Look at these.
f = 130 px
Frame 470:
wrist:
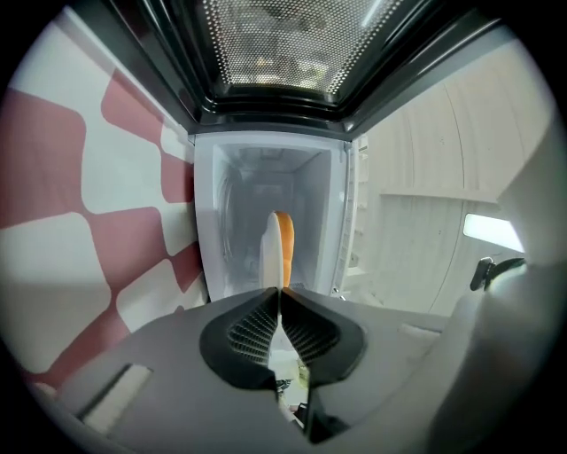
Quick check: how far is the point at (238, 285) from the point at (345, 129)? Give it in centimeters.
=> Roughly 33.8 cm.
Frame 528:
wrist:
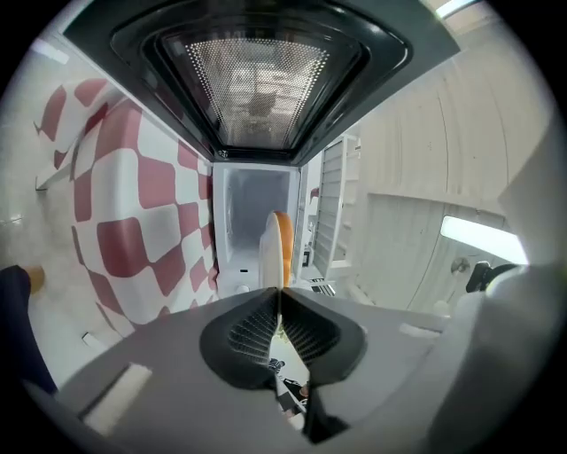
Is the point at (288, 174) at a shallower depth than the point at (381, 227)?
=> Yep
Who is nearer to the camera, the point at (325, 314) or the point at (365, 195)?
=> The point at (325, 314) is the nearer one.
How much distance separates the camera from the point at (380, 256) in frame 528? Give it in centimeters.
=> The depth is 196.0 cm.
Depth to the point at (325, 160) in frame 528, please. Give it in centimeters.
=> I'd estimate 191.7 cm.
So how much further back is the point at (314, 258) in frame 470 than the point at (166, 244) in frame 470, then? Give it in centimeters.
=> Roughly 10.9 cm farther from the camera.
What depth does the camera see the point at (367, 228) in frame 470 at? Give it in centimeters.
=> Around 205.7 cm.
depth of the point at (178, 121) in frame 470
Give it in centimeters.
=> Roughly 10.7 cm.
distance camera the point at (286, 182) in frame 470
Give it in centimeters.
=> Its depth is about 43.6 cm.
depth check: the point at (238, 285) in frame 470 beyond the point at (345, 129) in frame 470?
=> Yep
